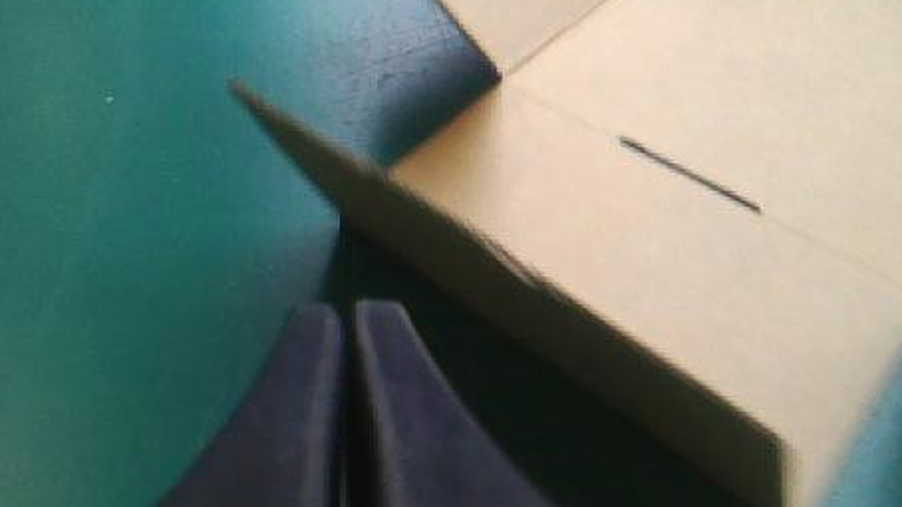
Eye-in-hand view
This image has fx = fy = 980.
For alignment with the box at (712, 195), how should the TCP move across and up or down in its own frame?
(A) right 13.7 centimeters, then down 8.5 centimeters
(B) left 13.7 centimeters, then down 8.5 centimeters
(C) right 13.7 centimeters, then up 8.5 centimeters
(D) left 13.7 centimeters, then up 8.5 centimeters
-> A
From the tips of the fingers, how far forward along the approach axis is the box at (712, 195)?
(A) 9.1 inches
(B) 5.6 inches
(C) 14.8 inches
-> A
